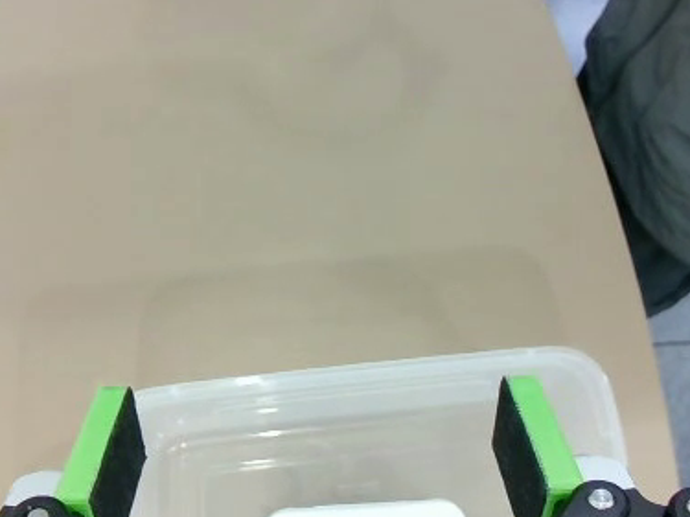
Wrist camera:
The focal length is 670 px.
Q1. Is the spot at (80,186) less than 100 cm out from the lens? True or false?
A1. True

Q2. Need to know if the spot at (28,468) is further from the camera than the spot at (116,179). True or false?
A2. False

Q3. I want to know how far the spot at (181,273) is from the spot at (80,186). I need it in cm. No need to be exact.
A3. Approximately 13 cm

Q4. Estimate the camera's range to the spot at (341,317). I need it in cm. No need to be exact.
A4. Approximately 53 cm

